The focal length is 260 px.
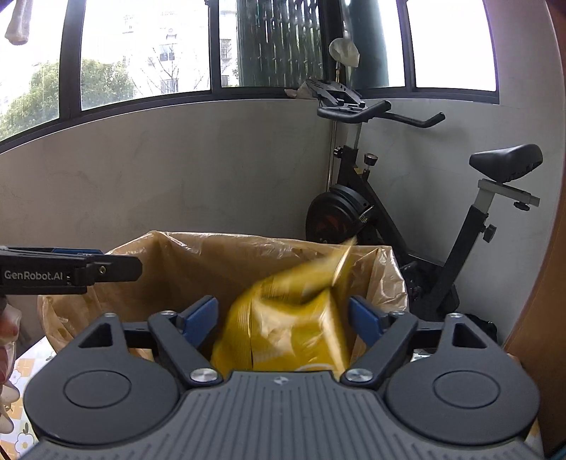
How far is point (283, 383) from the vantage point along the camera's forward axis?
5.4cm

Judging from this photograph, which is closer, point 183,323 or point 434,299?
point 183,323

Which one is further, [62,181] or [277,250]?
[62,181]

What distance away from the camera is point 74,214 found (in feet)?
2.77

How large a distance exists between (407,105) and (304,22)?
94.3 centimetres

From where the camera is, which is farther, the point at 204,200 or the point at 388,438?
the point at 204,200

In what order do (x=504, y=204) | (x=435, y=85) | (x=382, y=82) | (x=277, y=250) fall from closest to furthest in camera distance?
(x=277, y=250)
(x=504, y=204)
(x=435, y=85)
(x=382, y=82)

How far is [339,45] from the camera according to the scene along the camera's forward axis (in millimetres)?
1150

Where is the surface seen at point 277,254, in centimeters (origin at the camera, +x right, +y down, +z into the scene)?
(-0.5, 1.8, 26.4)

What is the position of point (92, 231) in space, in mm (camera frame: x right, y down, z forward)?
(-798, -20, 904)

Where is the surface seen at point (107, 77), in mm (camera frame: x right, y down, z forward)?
(-802, -729, 848)

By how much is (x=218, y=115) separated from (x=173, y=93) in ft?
0.92

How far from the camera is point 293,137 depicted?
4.132 feet

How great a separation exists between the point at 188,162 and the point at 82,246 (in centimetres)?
59.6

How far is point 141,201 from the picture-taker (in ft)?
3.24

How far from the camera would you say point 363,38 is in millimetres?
1160

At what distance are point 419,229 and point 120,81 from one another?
1.53 meters

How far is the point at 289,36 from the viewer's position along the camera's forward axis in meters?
1.27

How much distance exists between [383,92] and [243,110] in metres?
0.72

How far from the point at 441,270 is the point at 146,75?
145.8 centimetres

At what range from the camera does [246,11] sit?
1087 mm

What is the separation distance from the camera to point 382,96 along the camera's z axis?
1156 millimetres

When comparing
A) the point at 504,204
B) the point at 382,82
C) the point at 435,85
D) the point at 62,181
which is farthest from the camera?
the point at 382,82
